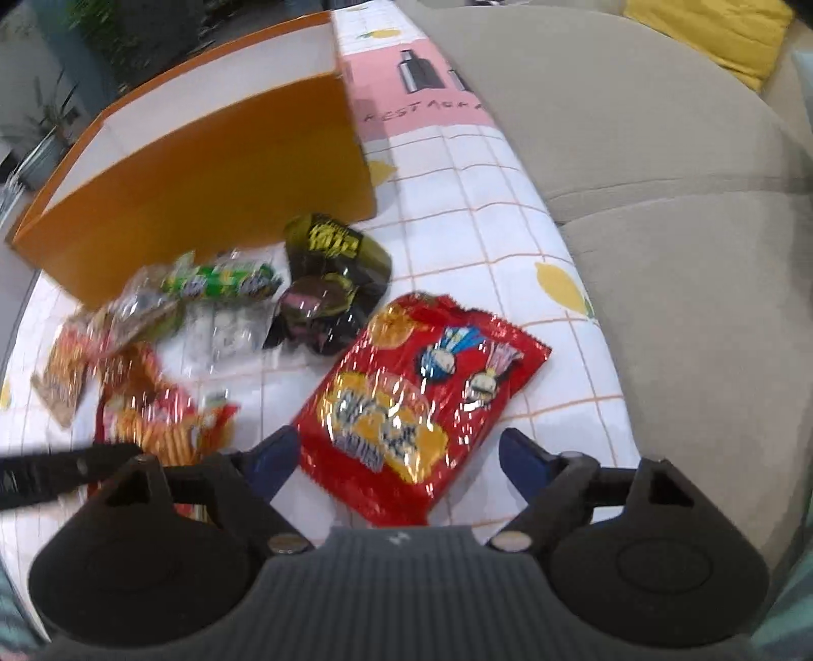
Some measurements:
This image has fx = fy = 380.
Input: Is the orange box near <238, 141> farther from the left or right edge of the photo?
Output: Right
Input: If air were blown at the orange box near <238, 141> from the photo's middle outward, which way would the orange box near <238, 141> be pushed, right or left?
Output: Left
